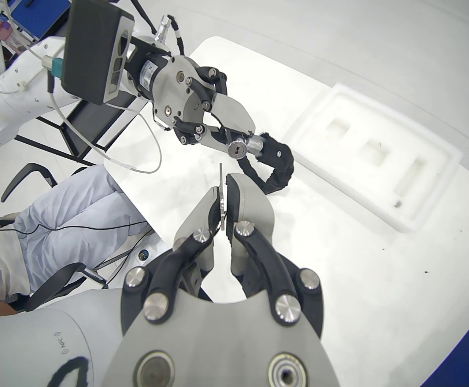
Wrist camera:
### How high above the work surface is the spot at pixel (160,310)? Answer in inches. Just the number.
15.0

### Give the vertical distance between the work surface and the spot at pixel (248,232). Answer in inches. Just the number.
13.8

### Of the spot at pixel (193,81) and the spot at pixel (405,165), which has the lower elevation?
spot at pixel (405,165)

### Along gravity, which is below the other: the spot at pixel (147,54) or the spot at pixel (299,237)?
spot at pixel (299,237)

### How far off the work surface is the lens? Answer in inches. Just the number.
17.2

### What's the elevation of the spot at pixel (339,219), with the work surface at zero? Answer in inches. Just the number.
0.0

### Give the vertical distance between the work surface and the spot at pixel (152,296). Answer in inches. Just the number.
14.9

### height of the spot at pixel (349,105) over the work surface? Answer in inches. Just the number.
1.6

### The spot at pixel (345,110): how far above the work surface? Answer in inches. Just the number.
1.5

